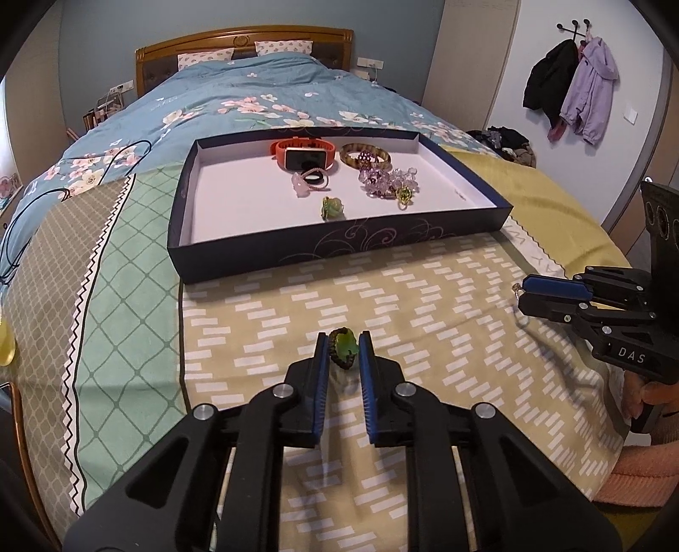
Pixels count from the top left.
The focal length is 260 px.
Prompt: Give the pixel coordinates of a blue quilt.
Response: (238, 98)

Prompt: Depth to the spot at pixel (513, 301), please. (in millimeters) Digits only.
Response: 177

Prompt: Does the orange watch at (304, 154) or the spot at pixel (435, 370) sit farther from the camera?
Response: orange watch at (304, 154)

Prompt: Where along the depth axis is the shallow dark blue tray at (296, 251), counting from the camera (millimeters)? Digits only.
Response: 163

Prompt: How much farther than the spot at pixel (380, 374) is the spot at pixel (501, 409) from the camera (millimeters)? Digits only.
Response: 28

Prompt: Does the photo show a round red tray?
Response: no

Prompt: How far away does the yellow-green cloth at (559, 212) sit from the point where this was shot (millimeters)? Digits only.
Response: 322

